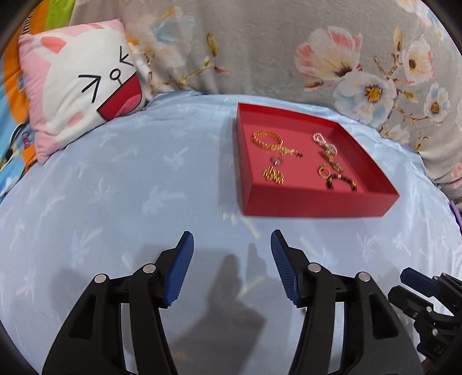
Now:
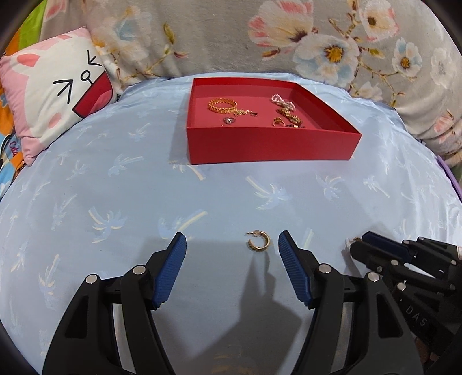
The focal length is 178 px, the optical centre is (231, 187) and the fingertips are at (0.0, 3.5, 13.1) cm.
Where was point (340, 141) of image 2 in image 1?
[380, 201]
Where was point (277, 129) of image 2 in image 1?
[331, 193]
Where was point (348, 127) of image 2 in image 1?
[387, 185]
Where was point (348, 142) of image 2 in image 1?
[386, 202]
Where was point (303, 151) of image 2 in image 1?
[347, 209]
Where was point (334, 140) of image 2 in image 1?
[375, 200]
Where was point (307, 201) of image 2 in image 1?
[350, 265]
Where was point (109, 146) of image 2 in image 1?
[140, 170]
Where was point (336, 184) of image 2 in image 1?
[372, 245]
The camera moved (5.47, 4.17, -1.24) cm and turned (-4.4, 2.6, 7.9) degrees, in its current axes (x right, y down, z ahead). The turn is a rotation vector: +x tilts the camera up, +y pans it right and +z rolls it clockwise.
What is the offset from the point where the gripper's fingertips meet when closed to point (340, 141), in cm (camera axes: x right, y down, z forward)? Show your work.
In image 1: (380, 201)
Lens distortion: too large to triangulate
Estimated depth: about 20.5 cm
Right of the camera: about 15.1 cm
Down from the camera: about -6.3 cm
Offset = (right, down, depth) - fingertips = (15.1, -6.3, 20.5) - (0.0, 3.5, 13.1) = (15.1, -9.8, 7.4) cm
Is that point where the fingertips would close? no
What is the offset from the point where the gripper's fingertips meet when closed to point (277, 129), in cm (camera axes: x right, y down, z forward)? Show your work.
In image 1: (331, 193)
Lens distortion: too large to triangulate
Estimated depth: about 18.2 cm
Right of the camera: about 5.1 cm
Down from the camera: about -6.3 cm
Offset = (right, down, depth) - fingertips = (5.1, -6.3, 18.2) - (0.0, 3.5, 13.1) = (5.1, -9.8, 5.1) cm
Is that point where the fingertips would close? no
